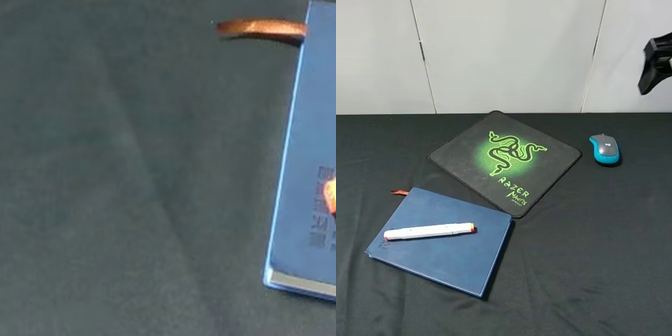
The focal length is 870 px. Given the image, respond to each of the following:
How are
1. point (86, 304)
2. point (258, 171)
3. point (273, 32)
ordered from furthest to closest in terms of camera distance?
point (273, 32) > point (258, 171) > point (86, 304)

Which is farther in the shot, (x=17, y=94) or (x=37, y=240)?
(x=17, y=94)

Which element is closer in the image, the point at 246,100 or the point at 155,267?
the point at 155,267

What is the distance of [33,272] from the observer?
1.213ft

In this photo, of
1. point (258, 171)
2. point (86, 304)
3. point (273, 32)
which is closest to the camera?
point (86, 304)

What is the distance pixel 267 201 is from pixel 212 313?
0.195 ft

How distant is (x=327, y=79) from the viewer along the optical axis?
0.412 metres

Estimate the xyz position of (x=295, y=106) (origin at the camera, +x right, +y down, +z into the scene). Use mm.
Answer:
(58, -28, 404)

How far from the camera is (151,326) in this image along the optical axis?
0.360 metres

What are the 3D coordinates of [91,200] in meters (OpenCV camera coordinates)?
(-0.034, 0.015, 0.389)

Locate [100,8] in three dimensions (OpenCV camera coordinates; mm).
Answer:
(-35, -83, 449)

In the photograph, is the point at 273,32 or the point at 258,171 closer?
the point at 258,171

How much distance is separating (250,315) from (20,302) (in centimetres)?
9.6

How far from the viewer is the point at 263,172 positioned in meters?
0.400

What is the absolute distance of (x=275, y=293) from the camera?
0.370 meters

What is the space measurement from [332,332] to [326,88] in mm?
115

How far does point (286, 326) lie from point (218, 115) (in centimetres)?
10.7

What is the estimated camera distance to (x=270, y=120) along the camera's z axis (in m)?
0.415

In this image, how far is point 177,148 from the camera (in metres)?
0.405

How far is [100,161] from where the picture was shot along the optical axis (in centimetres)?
40.0

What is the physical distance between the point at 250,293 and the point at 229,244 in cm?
2.4

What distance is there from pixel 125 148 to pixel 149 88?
0.037 m

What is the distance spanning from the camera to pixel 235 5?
1.486ft
